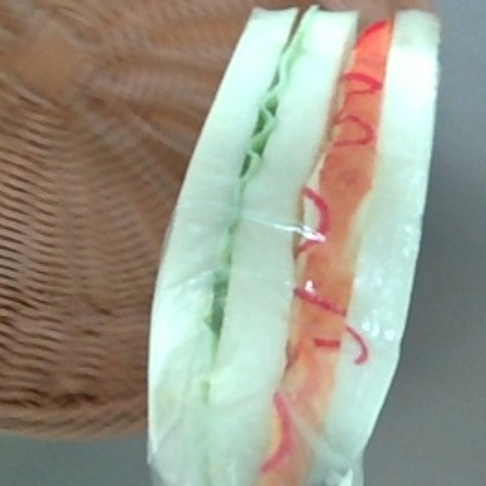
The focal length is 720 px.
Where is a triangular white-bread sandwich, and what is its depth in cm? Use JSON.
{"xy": [285, 276], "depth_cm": 13.7}
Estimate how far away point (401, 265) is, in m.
0.140
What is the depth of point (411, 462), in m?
0.348
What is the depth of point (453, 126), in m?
0.304
